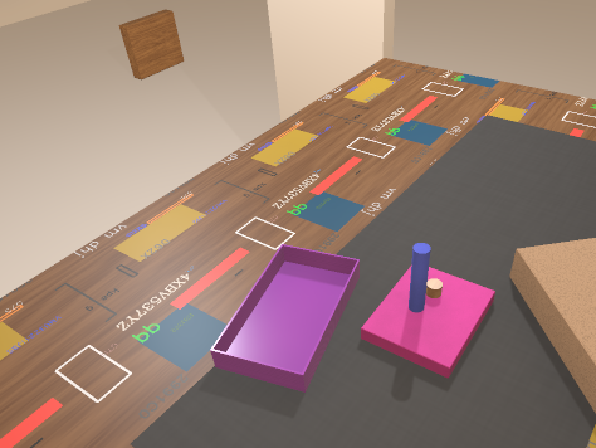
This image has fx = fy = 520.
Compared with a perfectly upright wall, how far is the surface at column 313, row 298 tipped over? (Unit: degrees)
90°

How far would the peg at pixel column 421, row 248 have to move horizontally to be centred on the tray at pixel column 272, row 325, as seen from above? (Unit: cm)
9.8 cm

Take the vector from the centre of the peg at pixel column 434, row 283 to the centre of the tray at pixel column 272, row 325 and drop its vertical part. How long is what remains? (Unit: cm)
11.4 cm

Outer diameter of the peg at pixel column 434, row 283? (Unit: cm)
1.3 cm

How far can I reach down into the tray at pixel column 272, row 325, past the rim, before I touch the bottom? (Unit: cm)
1.8 cm

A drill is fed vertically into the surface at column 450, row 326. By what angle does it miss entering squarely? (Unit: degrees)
0°

